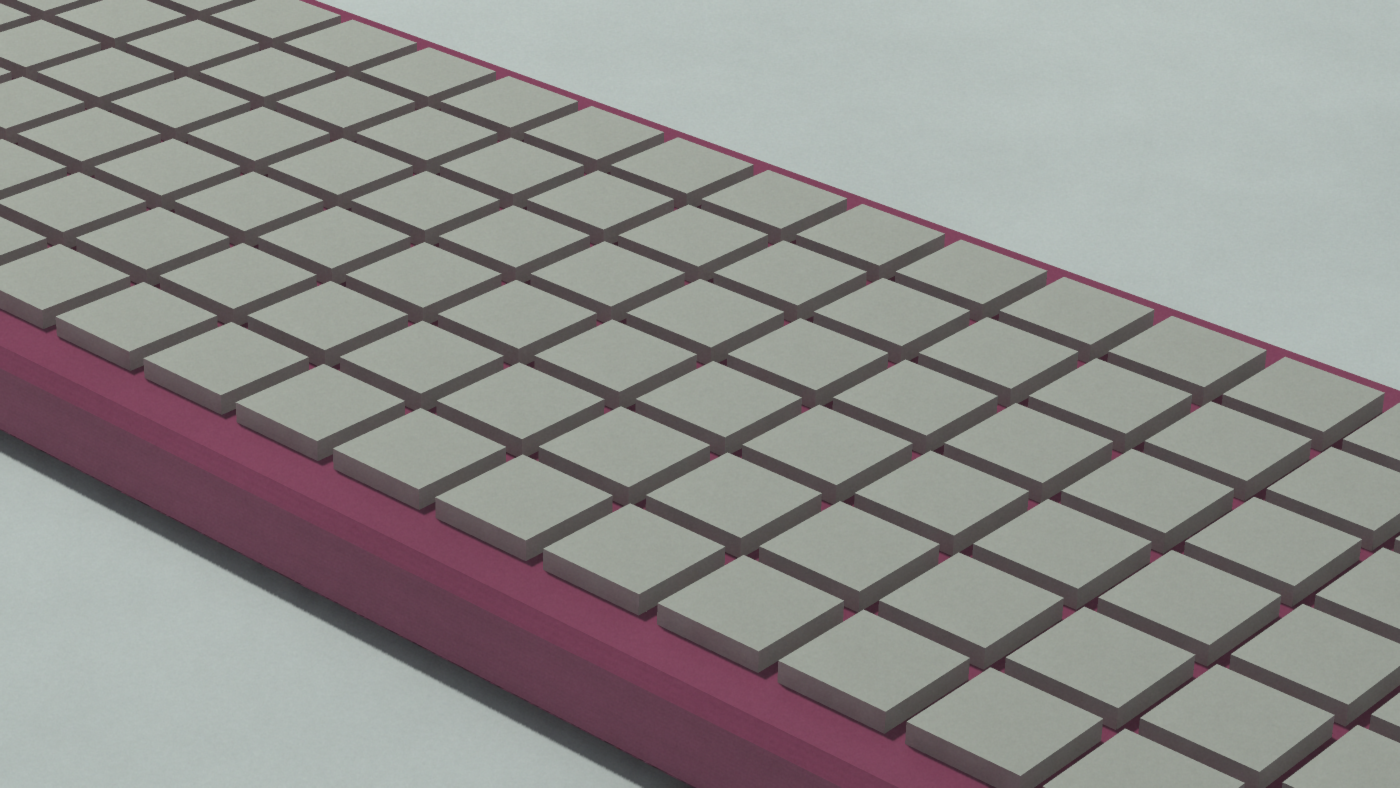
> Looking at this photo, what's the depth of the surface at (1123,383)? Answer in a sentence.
It's roughly 44.2 cm from the lens.
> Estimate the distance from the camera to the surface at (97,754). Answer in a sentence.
That's 38.4 cm.
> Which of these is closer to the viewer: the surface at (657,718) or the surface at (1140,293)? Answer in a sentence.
The surface at (657,718) sits closer.
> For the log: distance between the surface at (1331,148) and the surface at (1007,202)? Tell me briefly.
roughly 6.5 cm
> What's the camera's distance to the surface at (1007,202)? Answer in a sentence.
It's about 53.9 cm away.
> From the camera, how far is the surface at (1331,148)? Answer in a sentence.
The camera is 56.3 cm from the surface at (1331,148).
